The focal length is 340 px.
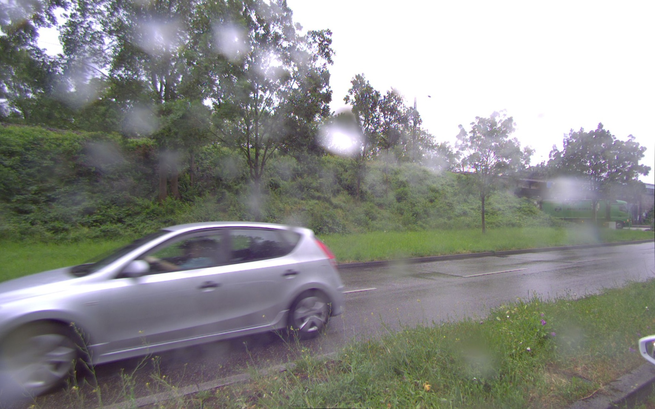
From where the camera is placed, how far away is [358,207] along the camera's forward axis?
21.8 m

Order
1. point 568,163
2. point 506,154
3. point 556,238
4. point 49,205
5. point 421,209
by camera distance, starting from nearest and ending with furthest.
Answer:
point 49,205 → point 556,238 → point 506,154 → point 421,209 → point 568,163

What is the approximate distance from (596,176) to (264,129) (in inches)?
1105

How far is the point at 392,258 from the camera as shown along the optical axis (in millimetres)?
11742

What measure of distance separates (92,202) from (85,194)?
55.2 inches

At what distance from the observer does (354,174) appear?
2401 cm

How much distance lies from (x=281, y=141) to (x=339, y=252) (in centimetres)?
912

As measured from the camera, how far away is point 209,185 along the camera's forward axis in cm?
1888

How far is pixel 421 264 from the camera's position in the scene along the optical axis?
1288cm

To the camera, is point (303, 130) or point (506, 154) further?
point (506, 154)

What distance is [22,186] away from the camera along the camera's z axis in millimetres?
15337

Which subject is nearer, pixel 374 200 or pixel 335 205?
pixel 335 205

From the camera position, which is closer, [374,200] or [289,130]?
[289,130]

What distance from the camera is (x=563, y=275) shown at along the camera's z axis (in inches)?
330

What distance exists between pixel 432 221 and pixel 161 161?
16.7m

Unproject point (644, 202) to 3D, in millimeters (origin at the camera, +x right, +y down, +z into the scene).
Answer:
(64737, -941, 69171)

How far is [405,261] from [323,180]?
1160 cm

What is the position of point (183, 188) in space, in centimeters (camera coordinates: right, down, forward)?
(-795, -94, 1822)

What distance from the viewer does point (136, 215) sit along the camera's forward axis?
14.7 meters

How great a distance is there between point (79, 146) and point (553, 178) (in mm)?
36342

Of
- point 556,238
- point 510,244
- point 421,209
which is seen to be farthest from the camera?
point 421,209

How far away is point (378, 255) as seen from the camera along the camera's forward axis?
1183 cm

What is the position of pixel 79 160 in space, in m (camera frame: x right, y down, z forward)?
(-12.51, -2.27, 16.82)
